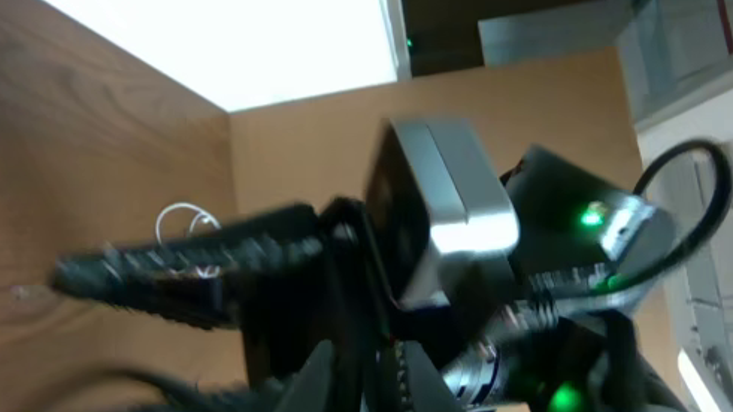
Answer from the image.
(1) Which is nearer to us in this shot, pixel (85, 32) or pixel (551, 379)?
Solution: Pixel (551, 379)
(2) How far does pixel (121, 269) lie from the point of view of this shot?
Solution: 14 cm
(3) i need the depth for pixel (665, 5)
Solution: 282 cm
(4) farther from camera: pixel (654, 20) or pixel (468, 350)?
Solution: Pixel (654, 20)
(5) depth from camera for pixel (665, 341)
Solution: 85 cm
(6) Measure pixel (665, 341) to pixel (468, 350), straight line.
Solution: 83 cm
